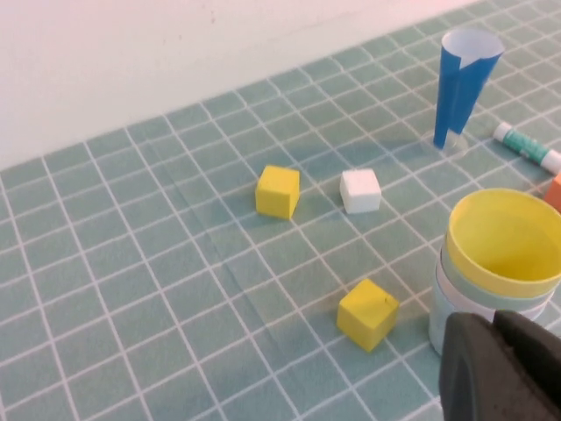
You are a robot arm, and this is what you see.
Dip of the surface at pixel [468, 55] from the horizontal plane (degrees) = 28
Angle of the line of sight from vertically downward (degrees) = 43
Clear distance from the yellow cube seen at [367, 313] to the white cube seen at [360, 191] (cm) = 10.6
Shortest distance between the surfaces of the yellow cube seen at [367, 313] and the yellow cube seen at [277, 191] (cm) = 11.5
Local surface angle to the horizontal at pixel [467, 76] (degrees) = 88
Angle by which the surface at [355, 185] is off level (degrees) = 1
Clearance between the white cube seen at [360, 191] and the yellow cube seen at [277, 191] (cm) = 4.3
